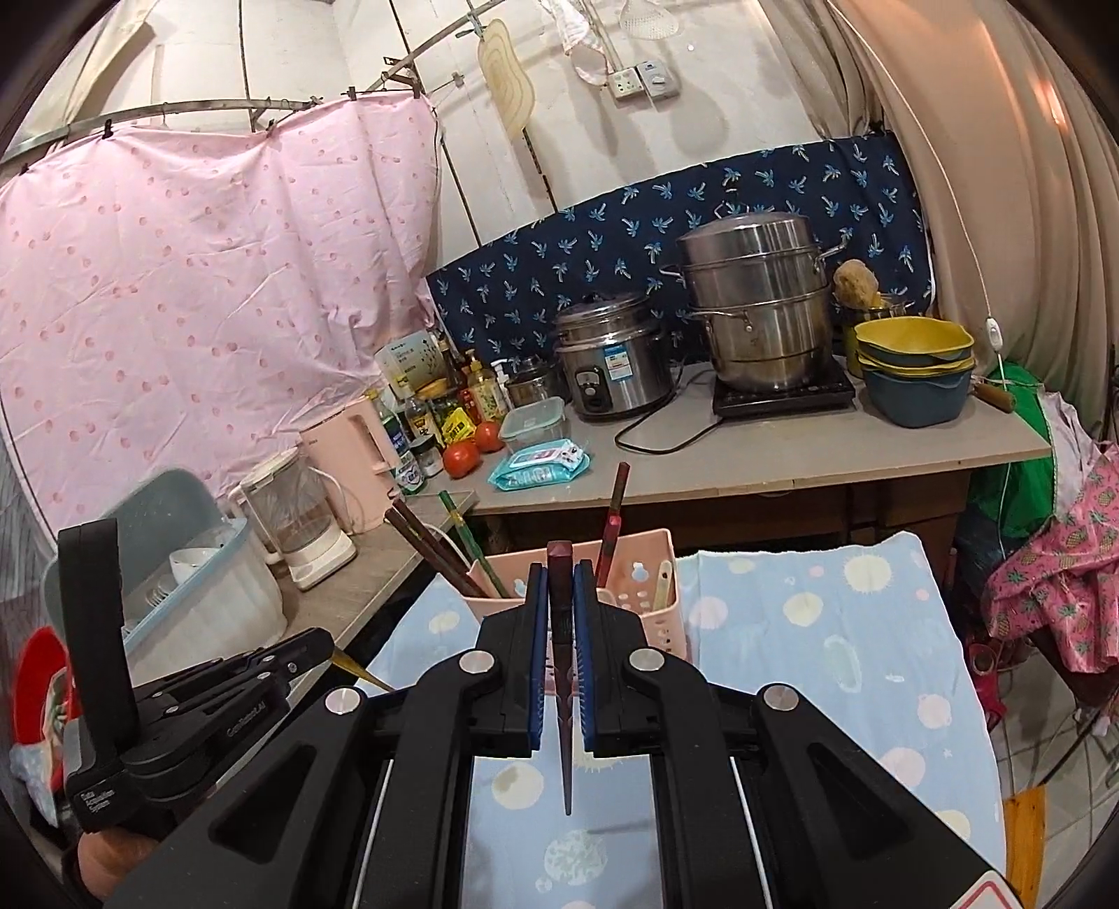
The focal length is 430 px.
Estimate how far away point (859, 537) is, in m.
0.696
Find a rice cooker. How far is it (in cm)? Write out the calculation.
Position in the image: (612, 348)
Endpoints: (602, 295), (622, 417)
Size in the image = √((622 − 602)² + (417 − 295)²) = 124 px
Actual size ≈ 27.6 cm
Distance = focal length × actual size ÷ size in the image = 430 × 27.6 ÷ 124 = 95.7 cm
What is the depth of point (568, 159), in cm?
103.4
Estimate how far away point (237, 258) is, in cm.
69.8
